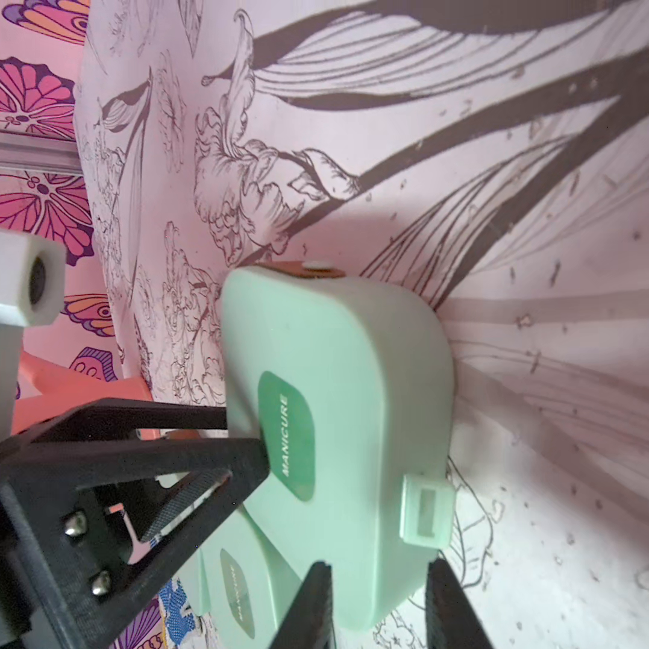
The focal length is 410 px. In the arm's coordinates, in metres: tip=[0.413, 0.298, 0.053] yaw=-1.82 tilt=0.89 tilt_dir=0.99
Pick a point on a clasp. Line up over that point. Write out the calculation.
Clasp: at (424, 507)
Spot straight below the gripper: (459, 534)
Gap right in the image ≈ -0.008 m
Gap up in the image ≈ 0.006 m
Image right, in the arm's axes = (cos(yaw), sin(yaw)) = (cos(-1.82), sin(-1.82)) = (-0.247, -0.969)
Image up, in the arm's axes = (-sin(yaw), cos(yaw)) = (0.969, -0.247)
Move = gap right · image right + gap up · image up = -0.008 · (-0.247, -0.969) + 0.006 · (0.969, -0.247) = (0.008, 0.006) m
Goal = tip + move = (0.413, 0.298) + (0.008, 0.006) = (0.421, 0.304) m
Length of the move = √(0.008² + 0.006²) = 0.010 m
Lined up to begin with (within 0.02 m)? 0.010 < 0.02, so yes
